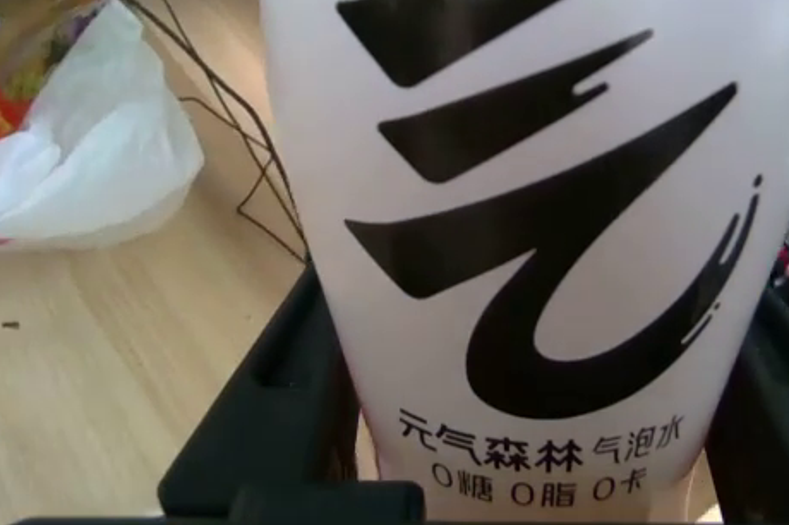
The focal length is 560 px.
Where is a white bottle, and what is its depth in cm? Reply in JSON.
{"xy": [548, 86], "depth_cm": 5.2}
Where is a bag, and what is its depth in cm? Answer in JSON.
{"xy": [76, 186], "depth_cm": 24.3}
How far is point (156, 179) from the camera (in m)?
0.293
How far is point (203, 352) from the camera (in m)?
0.313
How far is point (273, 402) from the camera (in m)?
0.076
